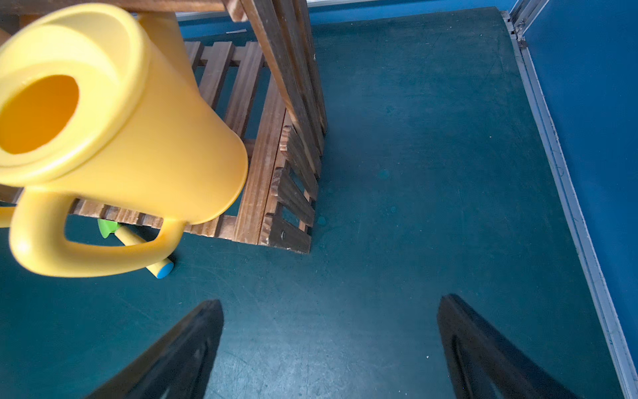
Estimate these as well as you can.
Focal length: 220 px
Along the tool axis, the green trowel seen at (106, 227) sits beyond the tool tip by 0.235 metres.
